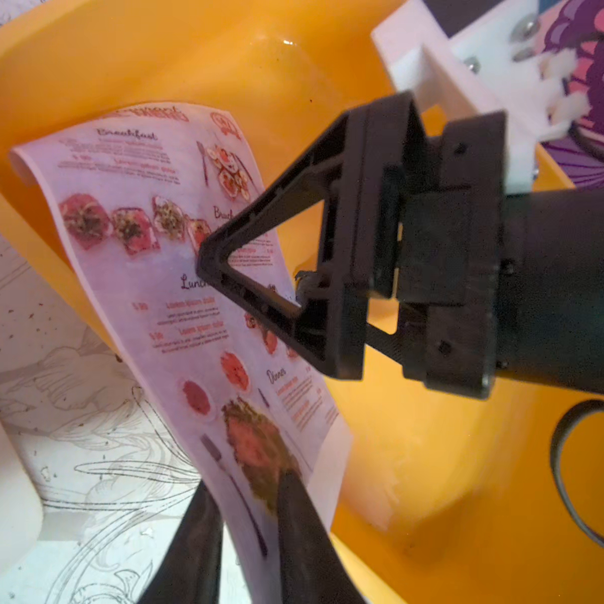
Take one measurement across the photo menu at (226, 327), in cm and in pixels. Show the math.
True size ≈ 17.0 cm
Edge pixels: (110, 113), (331, 522)
Apparent size = sqrt((331 - 110)^2 + (522 - 113)^2) = 465 px
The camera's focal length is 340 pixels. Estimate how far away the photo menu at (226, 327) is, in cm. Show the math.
Depth = focal length * true size / apparent size = 340 * 17.0 / 465 = 12.4 cm
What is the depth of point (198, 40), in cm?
20.5
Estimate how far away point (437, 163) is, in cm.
8.6
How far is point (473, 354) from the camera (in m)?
0.08
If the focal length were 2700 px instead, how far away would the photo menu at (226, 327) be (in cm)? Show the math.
Depth = focal length * true size / apparent size = 2700 * 17.0 / 465 = 98.7 cm
